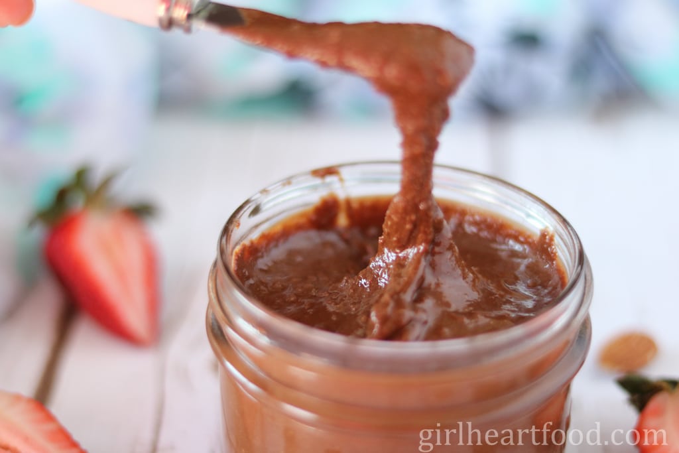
what depth is the jar rim at
Use centimetres. Roughly is fine. Digits only.
21
ok so the jar rim or the strawberry leaf at (x=85, y=198), which is the big one
jar rim
what's the real distance the jar rim at (x=419, y=347) to the whole almond at (x=628, y=352)
Use centimetres. Roughly is fine. Digits only.
10
what length is the sliced strawberry at (x=105, y=260)
Use centimetres. Roughly is fine. Digits only.
5
Is the width of the sliced strawberry at (x=105, y=260) above 5.6 centimeters? (Y/N)
N.
I need the actual distance from the strawberry leaf at (x=85, y=198) to the sliced strawberry at (x=105, y=260), not the on-screen one. Use centimetres. Roughly is fine. Digits only.
2
